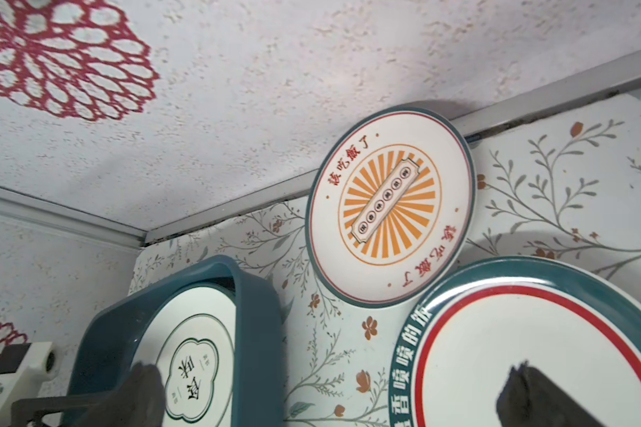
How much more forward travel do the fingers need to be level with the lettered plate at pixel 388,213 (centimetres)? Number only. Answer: 22.4
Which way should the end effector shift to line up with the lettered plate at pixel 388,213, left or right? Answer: right
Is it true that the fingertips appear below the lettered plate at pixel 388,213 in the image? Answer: yes
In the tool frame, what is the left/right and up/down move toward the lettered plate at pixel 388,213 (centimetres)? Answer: 4.8 to the right, 8.5 down
